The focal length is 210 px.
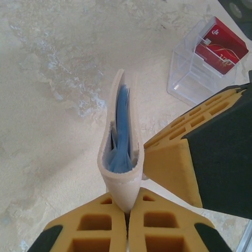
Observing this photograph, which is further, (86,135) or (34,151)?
(86,135)

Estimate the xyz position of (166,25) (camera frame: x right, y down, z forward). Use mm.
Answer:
(76, -189, 383)

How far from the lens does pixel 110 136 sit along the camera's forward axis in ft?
0.260

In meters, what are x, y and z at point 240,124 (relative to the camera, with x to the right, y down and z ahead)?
(0.046, -0.001, 0.082)

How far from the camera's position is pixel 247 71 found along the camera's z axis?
20.07 inches

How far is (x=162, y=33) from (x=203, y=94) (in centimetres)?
13.5

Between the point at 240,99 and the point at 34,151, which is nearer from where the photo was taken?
the point at 240,99

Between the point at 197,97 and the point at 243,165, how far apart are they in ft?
1.006

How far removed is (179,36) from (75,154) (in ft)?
1.022

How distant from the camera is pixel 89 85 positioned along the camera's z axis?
26.2cm

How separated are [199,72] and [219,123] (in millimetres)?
342

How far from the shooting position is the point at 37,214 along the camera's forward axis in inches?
7.69

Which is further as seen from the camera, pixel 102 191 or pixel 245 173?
pixel 102 191

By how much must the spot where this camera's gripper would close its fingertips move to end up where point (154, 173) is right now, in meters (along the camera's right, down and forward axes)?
(0.015, -0.007, 0.021)

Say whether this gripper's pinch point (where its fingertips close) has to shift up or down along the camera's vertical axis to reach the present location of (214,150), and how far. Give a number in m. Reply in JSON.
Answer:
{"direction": "up", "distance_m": 0.023}

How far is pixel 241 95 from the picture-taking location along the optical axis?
0.095 metres

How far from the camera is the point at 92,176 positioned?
0.765 feet

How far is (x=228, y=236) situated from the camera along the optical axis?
320 millimetres

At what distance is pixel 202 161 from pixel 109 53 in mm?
242

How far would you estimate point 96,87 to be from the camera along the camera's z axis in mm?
267

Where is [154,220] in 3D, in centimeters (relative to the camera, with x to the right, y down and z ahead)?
(1.0, 3.4, 7.4)

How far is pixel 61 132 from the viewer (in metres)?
0.228

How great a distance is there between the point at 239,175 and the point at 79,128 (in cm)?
18.5

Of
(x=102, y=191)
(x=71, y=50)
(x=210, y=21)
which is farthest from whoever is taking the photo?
(x=210, y=21)

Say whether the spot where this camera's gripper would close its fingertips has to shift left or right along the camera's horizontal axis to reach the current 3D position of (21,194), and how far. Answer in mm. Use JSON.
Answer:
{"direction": "left", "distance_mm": 99}

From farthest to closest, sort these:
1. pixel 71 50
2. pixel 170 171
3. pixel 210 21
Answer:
pixel 210 21 → pixel 71 50 → pixel 170 171

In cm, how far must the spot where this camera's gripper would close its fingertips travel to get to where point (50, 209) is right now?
14.1
